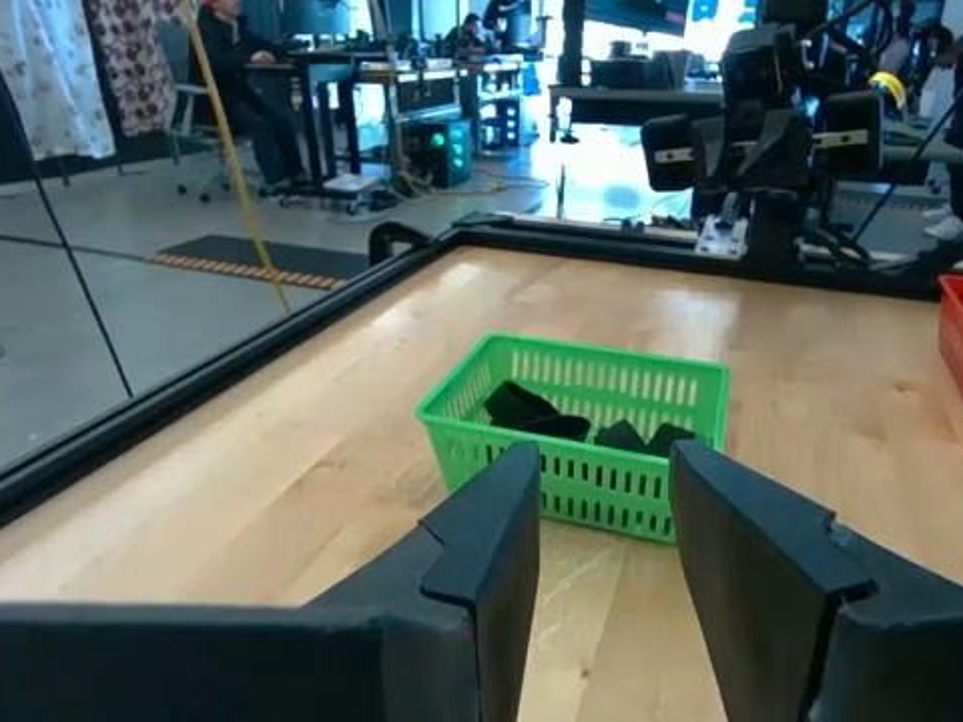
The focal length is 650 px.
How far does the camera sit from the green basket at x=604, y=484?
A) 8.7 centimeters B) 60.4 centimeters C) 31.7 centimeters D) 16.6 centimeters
C
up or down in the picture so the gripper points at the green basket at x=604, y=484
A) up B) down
B
